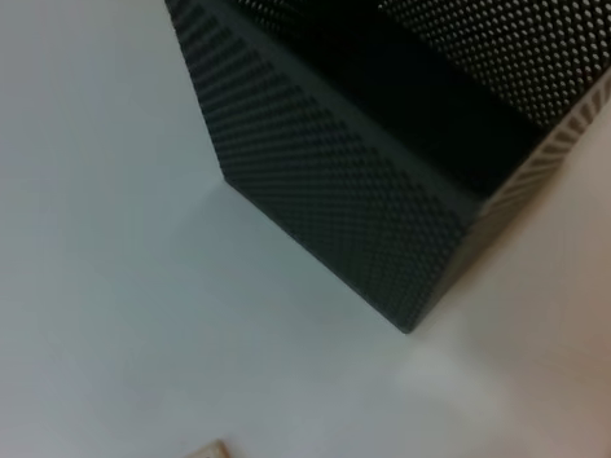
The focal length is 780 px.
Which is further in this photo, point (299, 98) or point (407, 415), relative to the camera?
point (407, 415)

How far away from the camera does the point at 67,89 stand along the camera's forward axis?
24.0cm

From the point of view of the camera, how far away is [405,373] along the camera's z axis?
0.698ft

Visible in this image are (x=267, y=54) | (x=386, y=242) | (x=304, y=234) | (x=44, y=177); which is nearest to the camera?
(x=267, y=54)

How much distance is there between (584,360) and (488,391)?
0.03 metres

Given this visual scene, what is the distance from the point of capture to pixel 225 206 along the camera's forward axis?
22.8 centimetres

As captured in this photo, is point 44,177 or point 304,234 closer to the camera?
point 304,234

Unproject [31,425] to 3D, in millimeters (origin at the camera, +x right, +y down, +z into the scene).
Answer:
(-74, 53, 211)

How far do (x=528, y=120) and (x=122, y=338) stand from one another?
130mm

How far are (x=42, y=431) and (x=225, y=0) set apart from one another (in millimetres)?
139

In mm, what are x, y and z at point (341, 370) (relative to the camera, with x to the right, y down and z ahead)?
(10, 39, 213)

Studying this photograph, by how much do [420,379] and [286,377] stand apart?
36mm

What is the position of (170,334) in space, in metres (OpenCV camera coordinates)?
(-0.038, 0.029, 0.217)

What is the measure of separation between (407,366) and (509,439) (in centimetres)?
3.2

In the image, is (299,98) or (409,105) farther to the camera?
(409,105)

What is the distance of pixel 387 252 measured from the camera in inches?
6.45

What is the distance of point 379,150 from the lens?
4.80 inches

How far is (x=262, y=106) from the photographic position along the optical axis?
5.81 inches

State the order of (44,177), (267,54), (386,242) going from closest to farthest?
(267,54)
(386,242)
(44,177)

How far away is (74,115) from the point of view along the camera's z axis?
23.7 cm

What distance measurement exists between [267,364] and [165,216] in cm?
5.2

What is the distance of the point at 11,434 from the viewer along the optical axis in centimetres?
21.0

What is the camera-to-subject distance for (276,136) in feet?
0.51
